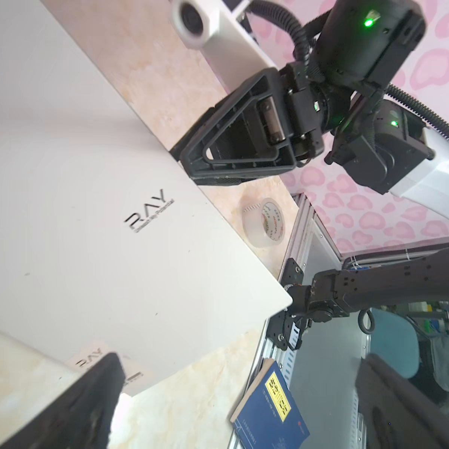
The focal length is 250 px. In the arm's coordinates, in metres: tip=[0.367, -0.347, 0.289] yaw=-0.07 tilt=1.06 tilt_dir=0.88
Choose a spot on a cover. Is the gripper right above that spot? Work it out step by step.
Cover: pixel (64, 195)
Where the gripper would land: (69, 337)
Error right in the image ≈ -0.044 m
Error up in the image ≈ 0.090 m
Image right, in the arm's axes = (cos(yaw), sin(yaw)) = (cos(-0.07), sin(-0.07)) = (0.998, -0.070)
Image up, in the arm's axes = (-sin(yaw), cos(yaw)) = (0.070, 0.998)
Move = error right * image right + error up * image up = -0.044 * (0.998, -0.070) + 0.090 * (0.070, 0.998) = (-0.038, 0.093) m
Target = tip + move = (0.367, -0.347) + (-0.038, 0.093) = (0.329, -0.254) m
Length of the move = sqrt((-0.038)^2 + 0.093^2) = 0.100 m
Lined up (within 0.02 m)? 0.100 >= 0.02, so no
